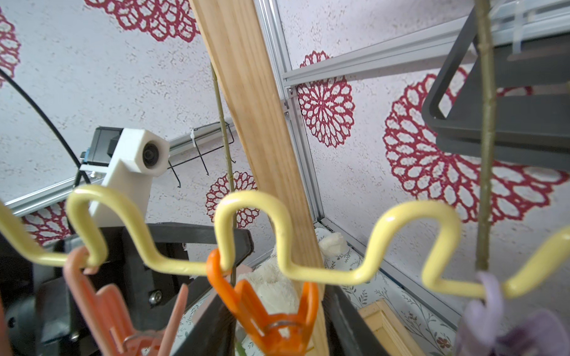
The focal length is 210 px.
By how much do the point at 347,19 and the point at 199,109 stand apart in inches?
14.20

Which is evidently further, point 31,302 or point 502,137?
point 502,137

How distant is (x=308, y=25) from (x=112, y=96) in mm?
431

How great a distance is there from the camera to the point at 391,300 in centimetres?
42.1

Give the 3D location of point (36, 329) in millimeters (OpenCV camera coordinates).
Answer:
(-116, 66, 95)

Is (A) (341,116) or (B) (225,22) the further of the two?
(A) (341,116)

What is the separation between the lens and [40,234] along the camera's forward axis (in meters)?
0.43

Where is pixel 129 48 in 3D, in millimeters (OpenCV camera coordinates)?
(-318, -247, 417)

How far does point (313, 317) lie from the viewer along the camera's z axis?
0.08m

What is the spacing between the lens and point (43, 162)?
1.316 ft

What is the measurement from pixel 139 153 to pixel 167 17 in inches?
17.17

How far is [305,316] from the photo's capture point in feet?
0.27

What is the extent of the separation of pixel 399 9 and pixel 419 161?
0.21 metres

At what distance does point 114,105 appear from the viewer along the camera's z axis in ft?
1.40

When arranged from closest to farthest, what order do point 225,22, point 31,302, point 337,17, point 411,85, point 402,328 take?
point 31,302, point 225,22, point 411,85, point 402,328, point 337,17

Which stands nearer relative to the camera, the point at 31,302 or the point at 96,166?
the point at 31,302

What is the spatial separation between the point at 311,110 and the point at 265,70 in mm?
383

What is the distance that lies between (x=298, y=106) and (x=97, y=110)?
0.46 meters

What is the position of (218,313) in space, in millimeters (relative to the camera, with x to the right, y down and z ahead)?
(-24, 46, 76)

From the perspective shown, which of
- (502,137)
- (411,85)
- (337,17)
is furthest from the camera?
(337,17)

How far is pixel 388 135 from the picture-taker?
37.5 cm

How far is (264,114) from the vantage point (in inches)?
7.63

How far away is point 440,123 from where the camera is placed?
0.550 ft
